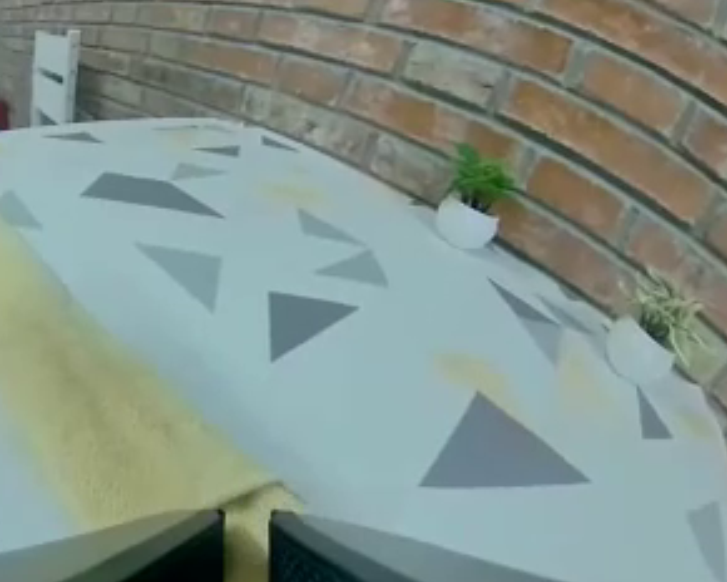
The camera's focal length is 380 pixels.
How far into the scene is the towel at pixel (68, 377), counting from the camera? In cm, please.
about 10.8 cm
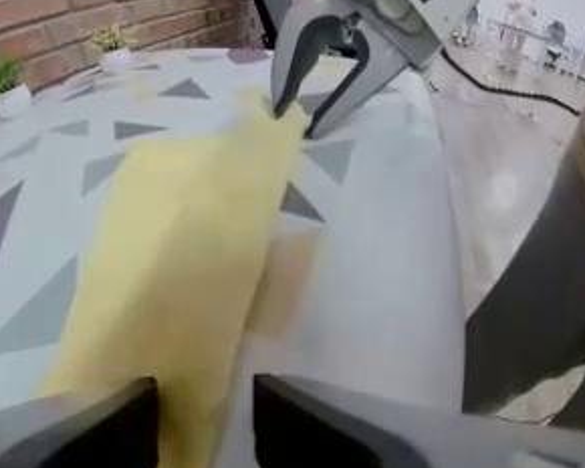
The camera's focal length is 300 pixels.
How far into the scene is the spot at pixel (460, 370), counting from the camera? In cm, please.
about 13.7 cm
